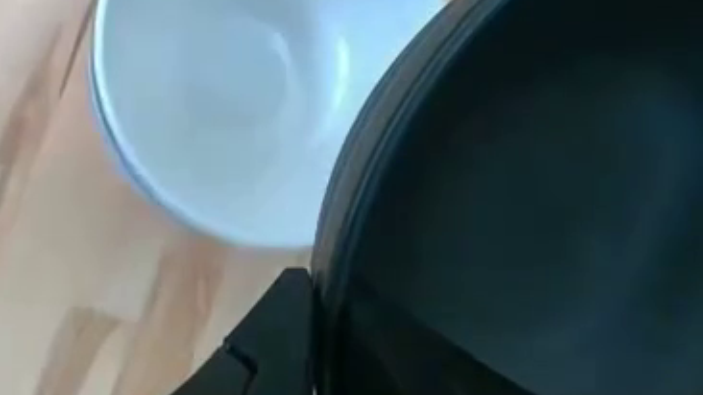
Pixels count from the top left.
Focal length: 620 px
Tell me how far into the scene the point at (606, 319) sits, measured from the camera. 16.6 centimeters.
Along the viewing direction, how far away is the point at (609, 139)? 15.7 centimeters.
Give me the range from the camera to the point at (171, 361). 38.3 centimeters.
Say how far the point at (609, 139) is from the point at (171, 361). 30.9 centimeters.
